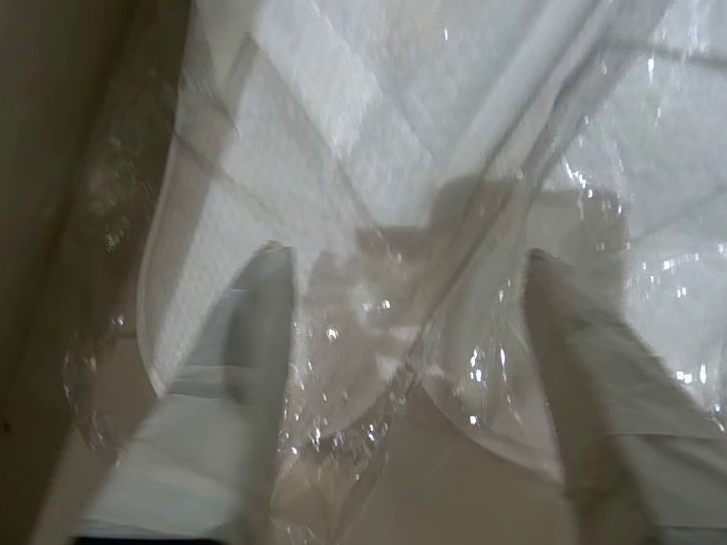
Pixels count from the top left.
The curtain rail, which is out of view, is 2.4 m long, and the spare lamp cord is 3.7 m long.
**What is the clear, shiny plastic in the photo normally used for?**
Wrapping and protecting items

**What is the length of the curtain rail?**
The curtain rail is 2.4 m long.

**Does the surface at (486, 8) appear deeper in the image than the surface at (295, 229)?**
no

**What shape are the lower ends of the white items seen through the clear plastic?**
Their lower ends are rounded.

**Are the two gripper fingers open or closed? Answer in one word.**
Open

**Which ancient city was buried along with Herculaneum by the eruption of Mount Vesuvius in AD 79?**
Pompeii was buried by the eruption of Mount Vesuvius in AD 79.

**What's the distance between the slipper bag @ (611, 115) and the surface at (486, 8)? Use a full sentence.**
The slipper bag @ (611, 115) and the surface at (486, 8) are 0.062 metres apart.

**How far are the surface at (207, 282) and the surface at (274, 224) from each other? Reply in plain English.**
Straight-line distance, the surface at (207, 282) to the surface at (274, 224): 0.035 metres.

